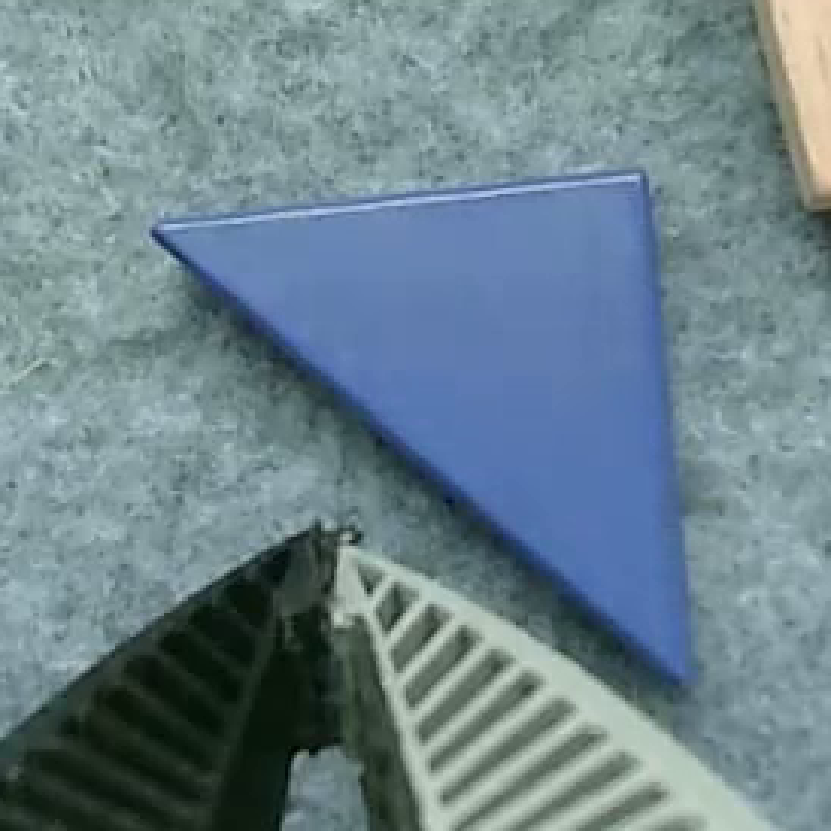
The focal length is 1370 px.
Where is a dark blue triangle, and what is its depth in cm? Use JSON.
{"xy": [498, 356], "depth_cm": 12.2}
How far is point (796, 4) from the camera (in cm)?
12.0
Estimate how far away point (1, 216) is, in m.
0.141
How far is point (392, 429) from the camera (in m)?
0.123
